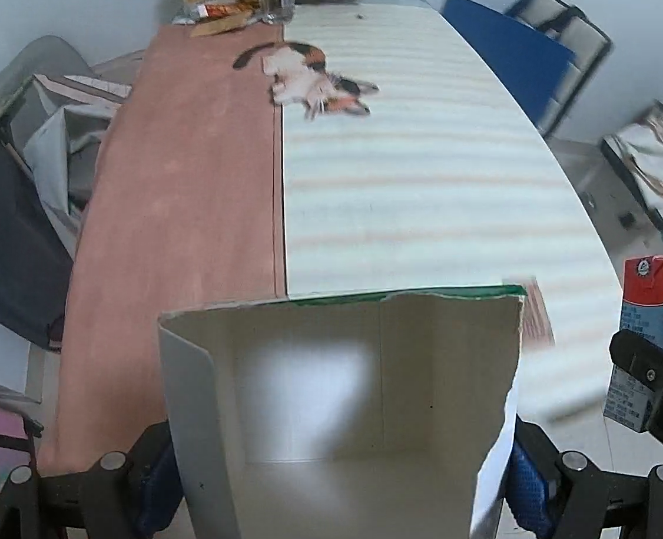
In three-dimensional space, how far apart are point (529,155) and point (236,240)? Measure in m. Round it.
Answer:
0.49 metres.
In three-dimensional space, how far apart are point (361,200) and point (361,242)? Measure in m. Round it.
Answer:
0.07 metres.
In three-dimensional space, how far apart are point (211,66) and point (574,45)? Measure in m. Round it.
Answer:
1.02 metres.
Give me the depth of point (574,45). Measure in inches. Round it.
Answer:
29 inches.
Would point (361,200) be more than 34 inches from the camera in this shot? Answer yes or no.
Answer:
No.
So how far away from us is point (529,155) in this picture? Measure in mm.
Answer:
531 millimetres.
